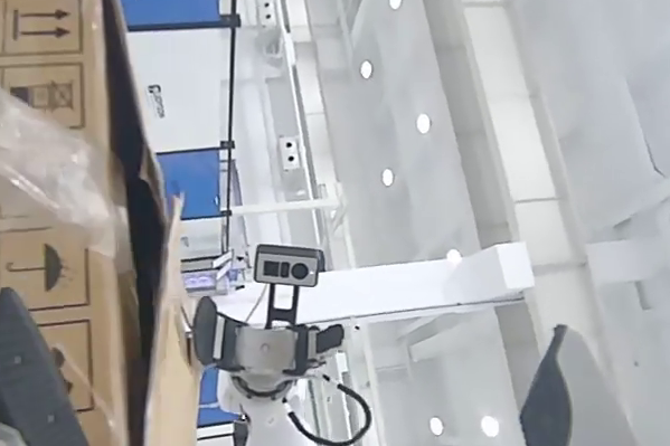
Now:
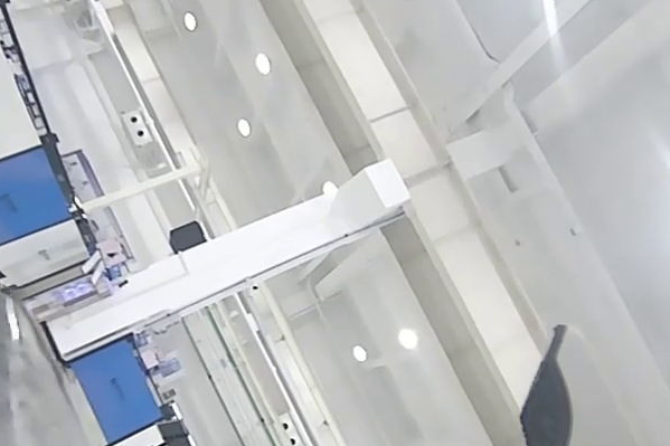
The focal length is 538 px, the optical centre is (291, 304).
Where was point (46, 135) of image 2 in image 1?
[227, 141]
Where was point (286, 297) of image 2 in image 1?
[381, 348]
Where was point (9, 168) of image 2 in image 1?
[185, 160]
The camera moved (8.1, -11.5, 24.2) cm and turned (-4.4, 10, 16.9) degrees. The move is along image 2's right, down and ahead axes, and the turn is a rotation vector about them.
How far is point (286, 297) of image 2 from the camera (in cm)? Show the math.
Same point in image 1: (381, 348)
Lens distortion: small
With the camera's turn undone = (381, 348) rotated by (4.4, -10, -16.9) degrees = (290, 293)
Shift in x = 290 - 286 = 4 px, too small to triangulate
Depth by eye ≈ 788.0 cm
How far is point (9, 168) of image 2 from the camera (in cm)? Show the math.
Same point in image 1: (185, 160)
Lens distortion: too large to triangulate
Depth by eye ≈ 376.7 cm
